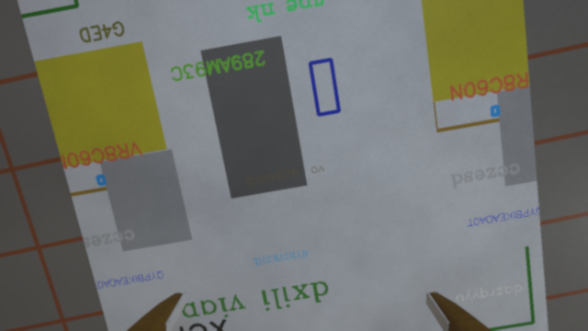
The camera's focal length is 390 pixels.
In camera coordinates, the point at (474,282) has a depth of 18.3cm.
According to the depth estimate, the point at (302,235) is 17.9cm from the camera.
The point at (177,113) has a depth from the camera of 17.0cm.
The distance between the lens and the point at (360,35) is 16.5cm.
